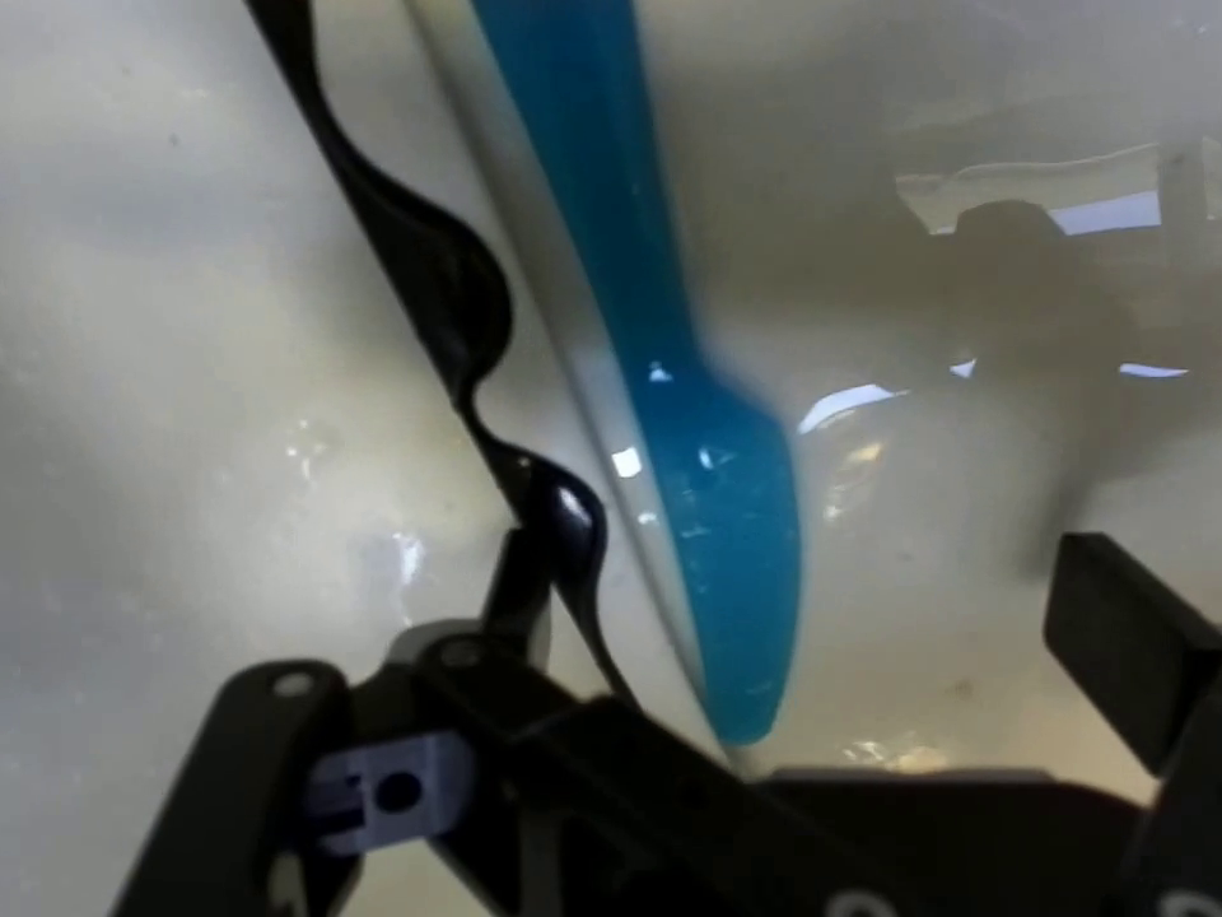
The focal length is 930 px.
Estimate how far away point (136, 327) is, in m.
0.139
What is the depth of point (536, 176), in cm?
13.4
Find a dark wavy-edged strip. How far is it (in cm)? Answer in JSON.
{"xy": [443, 271], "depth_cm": 13.9}
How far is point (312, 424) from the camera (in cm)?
15.4
